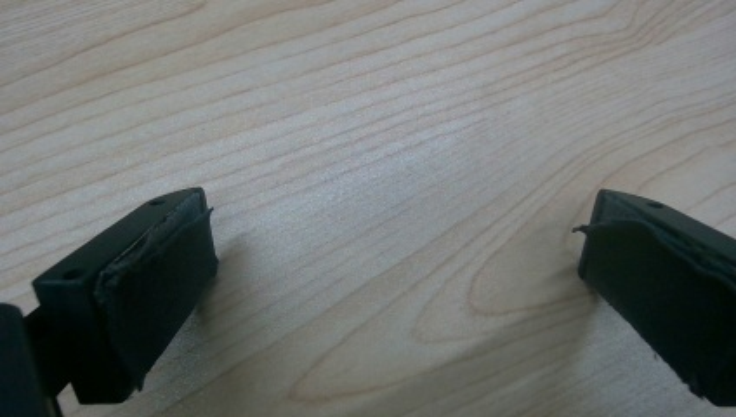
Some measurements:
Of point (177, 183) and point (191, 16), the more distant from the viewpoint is point (191, 16).
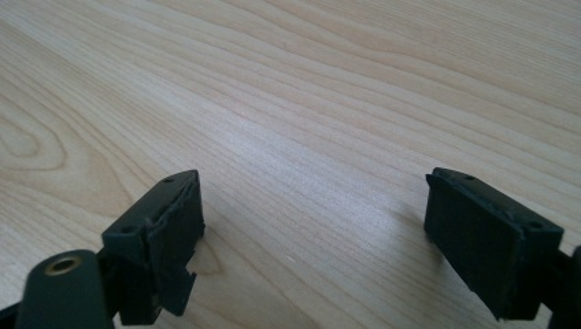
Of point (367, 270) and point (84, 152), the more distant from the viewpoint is point (84, 152).
